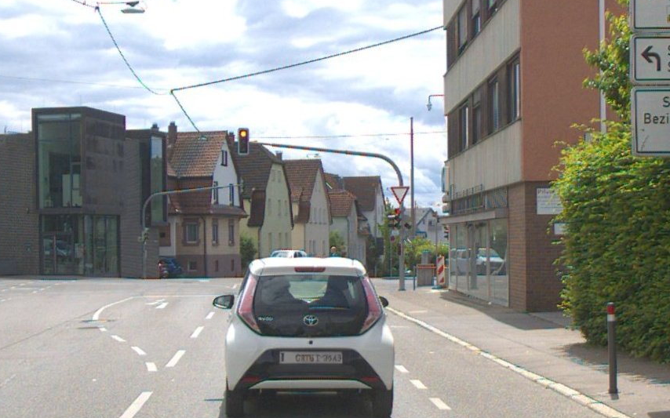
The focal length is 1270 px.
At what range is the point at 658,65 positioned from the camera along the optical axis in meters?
13.4

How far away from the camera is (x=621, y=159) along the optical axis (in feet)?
55.2

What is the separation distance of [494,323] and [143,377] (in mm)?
12533

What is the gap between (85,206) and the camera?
76.4 metres

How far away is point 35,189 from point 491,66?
160 ft

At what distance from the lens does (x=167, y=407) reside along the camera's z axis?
12.7 m

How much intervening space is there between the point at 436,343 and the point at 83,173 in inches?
2262

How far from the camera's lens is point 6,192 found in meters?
78.3

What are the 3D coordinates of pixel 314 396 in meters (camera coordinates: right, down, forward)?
(-0.19, 1.64, 11.59)

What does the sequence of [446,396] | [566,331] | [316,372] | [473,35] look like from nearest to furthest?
1. [316,372]
2. [446,396]
3. [566,331]
4. [473,35]

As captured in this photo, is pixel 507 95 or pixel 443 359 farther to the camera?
pixel 507 95

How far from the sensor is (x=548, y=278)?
30.1 m

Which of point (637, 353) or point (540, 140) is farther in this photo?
point (540, 140)

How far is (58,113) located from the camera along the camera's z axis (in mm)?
76791

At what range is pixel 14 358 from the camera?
18768 mm

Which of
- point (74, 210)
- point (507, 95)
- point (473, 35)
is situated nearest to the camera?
point (507, 95)

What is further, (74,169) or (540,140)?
(74,169)

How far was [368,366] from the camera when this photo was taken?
1140cm

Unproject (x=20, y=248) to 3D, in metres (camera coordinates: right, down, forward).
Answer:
(-19.41, 2.36, 78.10)

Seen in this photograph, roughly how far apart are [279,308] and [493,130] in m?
25.3

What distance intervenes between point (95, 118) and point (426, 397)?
216 feet

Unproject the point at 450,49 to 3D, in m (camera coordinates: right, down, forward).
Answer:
(4.16, -5.46, 45.74)

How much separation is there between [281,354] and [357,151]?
3980 centimetres
